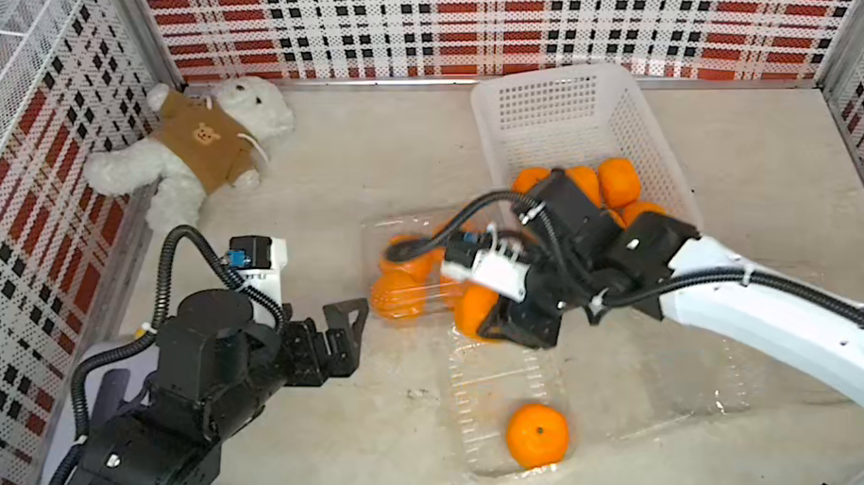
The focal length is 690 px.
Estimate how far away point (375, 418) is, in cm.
87.4
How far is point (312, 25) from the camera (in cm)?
119.6
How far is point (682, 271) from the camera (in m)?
0.55
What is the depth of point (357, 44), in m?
1.24
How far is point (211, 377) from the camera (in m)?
0.52
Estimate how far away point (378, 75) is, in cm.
129.0
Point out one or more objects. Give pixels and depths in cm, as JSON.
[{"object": "white teddy bear", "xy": [197, 144], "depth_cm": 105.2}]
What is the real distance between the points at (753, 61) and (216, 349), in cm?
105.6
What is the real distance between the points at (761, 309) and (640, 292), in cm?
9.3
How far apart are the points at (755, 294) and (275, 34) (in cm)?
94.0
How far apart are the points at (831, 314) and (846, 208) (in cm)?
66.1
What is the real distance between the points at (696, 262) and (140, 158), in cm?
82.1
